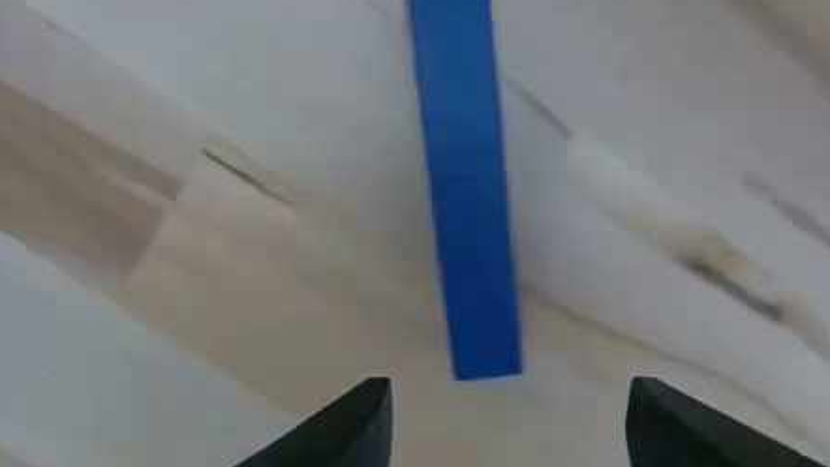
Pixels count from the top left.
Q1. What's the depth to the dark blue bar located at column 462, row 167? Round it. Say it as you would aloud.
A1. four inches

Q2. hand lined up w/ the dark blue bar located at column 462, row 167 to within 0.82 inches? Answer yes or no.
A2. no

